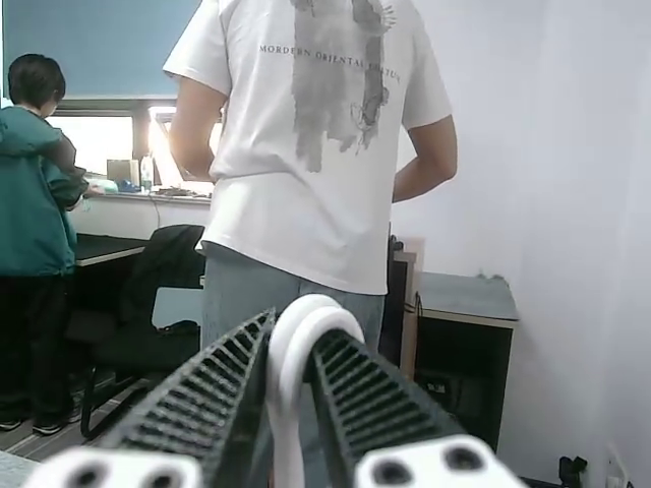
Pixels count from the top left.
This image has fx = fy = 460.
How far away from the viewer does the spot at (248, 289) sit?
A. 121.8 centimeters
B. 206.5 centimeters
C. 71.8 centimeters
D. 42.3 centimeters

C

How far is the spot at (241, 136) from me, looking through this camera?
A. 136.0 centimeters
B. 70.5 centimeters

B

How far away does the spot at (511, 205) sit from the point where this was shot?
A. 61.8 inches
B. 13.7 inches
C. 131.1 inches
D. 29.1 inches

A

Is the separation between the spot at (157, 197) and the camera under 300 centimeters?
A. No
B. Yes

B

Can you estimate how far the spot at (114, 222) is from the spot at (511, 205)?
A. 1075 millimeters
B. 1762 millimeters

B

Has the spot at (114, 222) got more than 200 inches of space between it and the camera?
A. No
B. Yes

A

